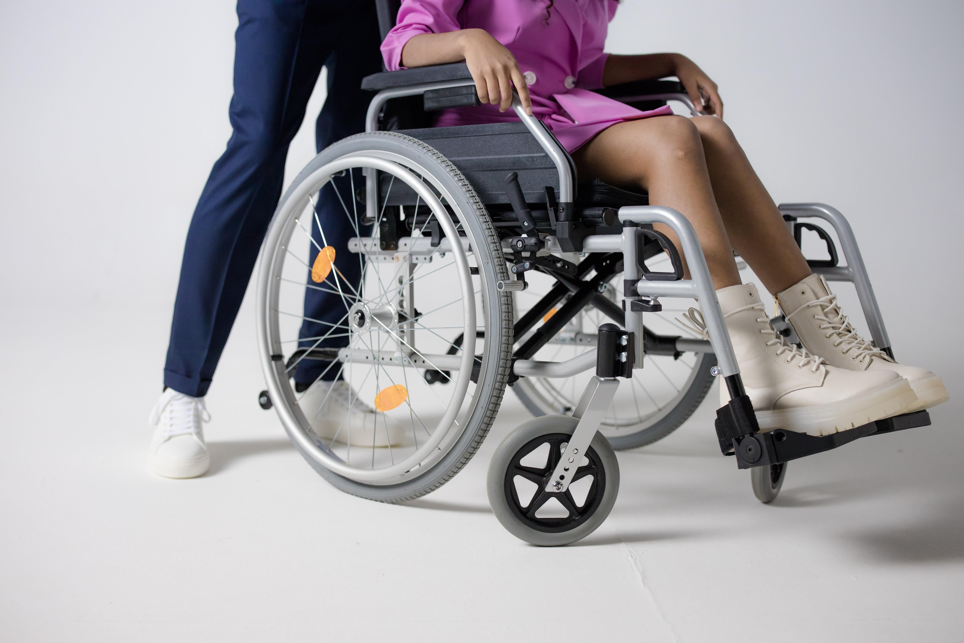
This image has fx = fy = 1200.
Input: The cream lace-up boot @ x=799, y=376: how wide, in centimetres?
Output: 11.9 cm
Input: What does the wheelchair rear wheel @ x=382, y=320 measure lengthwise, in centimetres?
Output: 63.1 cm
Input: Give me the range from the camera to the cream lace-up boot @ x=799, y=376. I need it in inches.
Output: 64.5 in
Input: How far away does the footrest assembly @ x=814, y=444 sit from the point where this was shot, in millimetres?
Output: 1593 mm
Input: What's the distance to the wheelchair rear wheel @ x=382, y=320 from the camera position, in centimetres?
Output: 202.0 cm
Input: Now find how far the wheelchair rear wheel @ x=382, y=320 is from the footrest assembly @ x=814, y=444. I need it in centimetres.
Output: 76.1 cm
